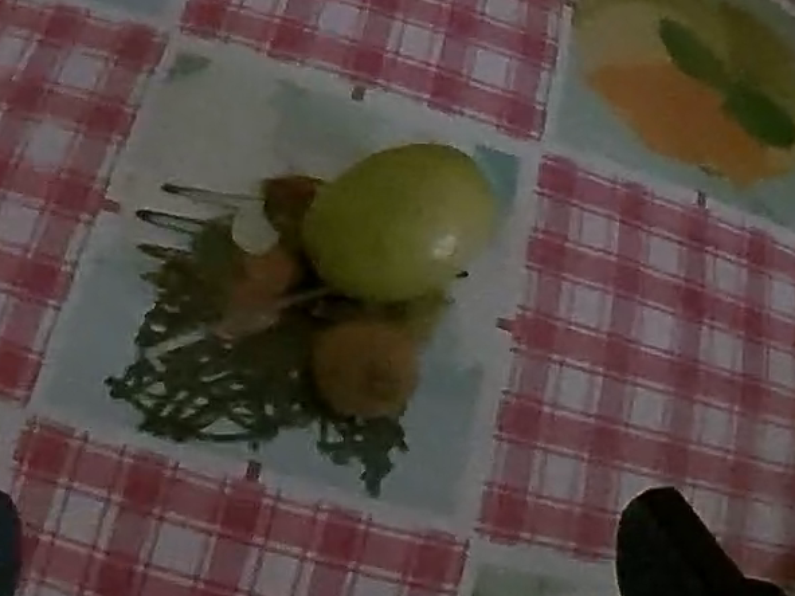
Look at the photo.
Judging by the image, how wide do you think the green fruit at (390,232) is? Roughly is fine.
0.05 m.

Tell me how far into the scene the green fruit at (390,232) sits, measured from the camera. Roughly is fine.
0.20 m.

